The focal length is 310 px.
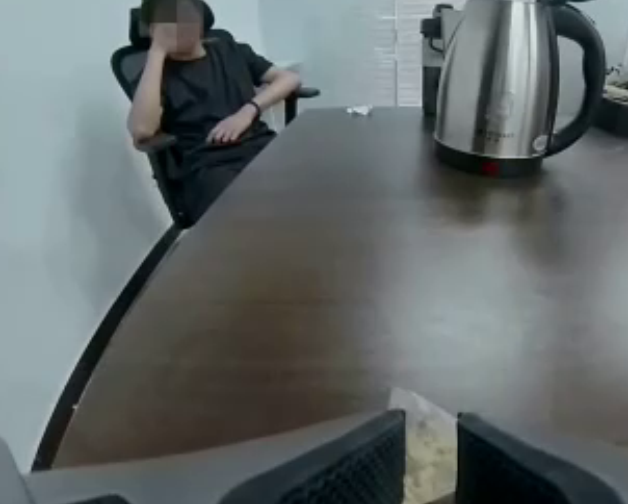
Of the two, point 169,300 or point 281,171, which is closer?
point 169,300

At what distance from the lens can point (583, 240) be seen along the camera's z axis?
0.676ft

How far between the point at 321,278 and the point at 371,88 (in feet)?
9.052

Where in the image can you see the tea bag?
(429,455)

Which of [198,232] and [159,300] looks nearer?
[159,300]

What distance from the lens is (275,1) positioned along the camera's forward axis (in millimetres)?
2281

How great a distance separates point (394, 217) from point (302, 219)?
87mm

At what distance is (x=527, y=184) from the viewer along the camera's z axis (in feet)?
0.991

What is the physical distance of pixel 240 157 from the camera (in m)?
1.064

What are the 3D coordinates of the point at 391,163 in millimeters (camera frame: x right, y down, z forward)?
(95, -115, 392)

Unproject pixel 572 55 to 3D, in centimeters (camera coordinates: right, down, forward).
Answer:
(208.8, -184.3, 186.6)

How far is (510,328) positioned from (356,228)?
15.9cm

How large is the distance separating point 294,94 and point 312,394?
4.120 feet

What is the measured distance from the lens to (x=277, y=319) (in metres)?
0.211

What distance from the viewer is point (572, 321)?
14.9 centimetres

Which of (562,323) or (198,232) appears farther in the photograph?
(198,232)

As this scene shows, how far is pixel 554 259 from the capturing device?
7.75 inches

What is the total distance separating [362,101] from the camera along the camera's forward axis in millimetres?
2636
